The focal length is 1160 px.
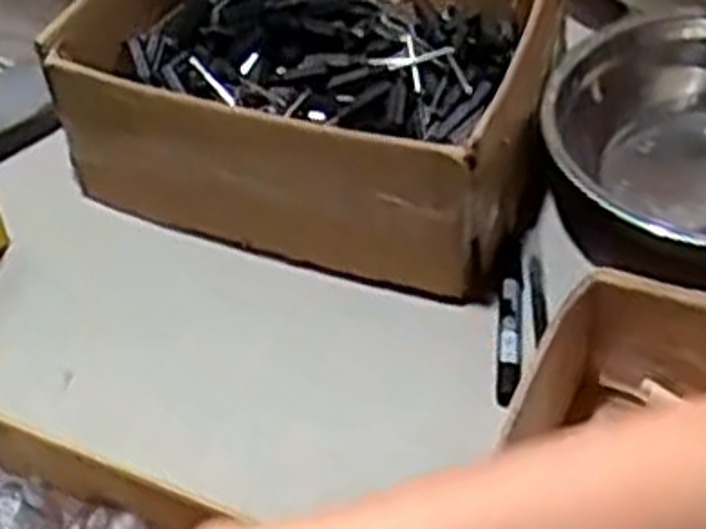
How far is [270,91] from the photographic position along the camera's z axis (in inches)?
35.23

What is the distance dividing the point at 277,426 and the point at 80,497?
177 mm

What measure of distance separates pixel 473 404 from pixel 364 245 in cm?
12.9

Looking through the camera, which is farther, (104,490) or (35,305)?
(35,305)

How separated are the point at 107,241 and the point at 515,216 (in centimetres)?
28.7

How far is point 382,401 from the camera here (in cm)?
72.2

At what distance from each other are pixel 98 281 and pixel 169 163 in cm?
9.7

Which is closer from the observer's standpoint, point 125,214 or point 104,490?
point 104,490

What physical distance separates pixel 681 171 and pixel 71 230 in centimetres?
48.4

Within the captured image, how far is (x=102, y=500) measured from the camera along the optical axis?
0.562m

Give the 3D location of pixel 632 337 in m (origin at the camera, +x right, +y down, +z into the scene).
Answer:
(0.152, 0.040, 0.637)

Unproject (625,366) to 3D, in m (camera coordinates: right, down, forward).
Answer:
(0.151, 0.057, 0.649)

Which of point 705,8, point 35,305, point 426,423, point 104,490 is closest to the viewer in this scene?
point 104,490

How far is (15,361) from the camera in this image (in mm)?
756

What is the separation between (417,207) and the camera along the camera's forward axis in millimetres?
733

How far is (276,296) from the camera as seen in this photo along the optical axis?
788 mm

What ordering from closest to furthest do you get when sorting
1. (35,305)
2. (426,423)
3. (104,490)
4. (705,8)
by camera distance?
(104,490) → (426,423) → (35,305) → (705,8)

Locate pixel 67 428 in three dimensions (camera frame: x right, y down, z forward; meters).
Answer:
(-0.181, 0.104, 0.731)

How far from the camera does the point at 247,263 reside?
31.72 inches

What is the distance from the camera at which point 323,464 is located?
702 millimetres

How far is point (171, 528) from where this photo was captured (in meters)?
0.550

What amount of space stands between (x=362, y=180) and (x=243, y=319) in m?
0.126

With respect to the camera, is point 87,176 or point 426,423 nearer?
point 426,423
